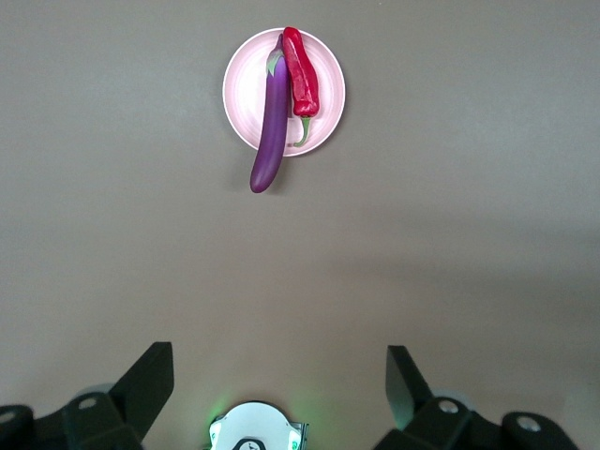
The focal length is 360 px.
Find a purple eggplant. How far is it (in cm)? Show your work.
Position in the image: (272, 145)
Endpoints: (263, 191), (283, 55)
Size in the image = √((283 - 263)² + (191 - 55)²) = 137 px
Actual size ≈ 21.3 cm
Distance = focal length · actual size / size in the image = 360 · 21.3 / 137 = 56.0 cm
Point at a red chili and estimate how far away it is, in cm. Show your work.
Position in the image: (303, 75)
Endpoints: (296, 29), (308, 133)
Size in the image = √((308 - 296)² + (133 - 29)²) = 105 px
Actual size ≈ 15.8 cm
Distance = focal length · actual size / size in the image = 360 · 15.8 / 105 = 54.2 cm
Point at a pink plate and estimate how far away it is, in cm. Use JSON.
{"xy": [245, 82], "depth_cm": 60.3}
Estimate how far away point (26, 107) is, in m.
0.622
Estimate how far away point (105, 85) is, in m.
0.612
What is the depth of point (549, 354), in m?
0.706
